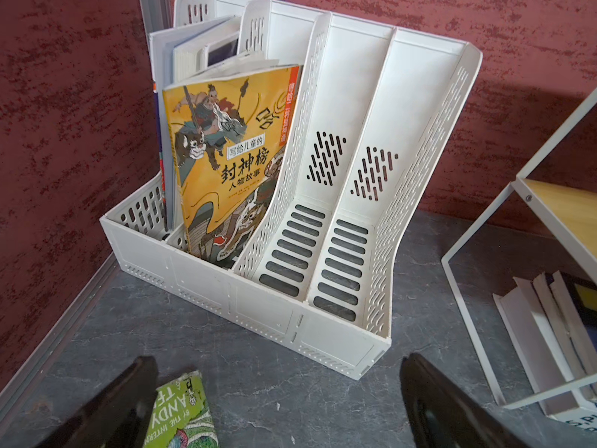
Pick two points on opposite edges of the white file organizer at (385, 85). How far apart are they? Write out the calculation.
Actual size ≈ 37.2 cm
Opposite edges: (228, 319), (368, 21)
Size in pixels = √((368 - 228)² + (319 - 21)²) = 329 px
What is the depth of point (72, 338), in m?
0.28
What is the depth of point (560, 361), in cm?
29.0
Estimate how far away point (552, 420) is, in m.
0.28
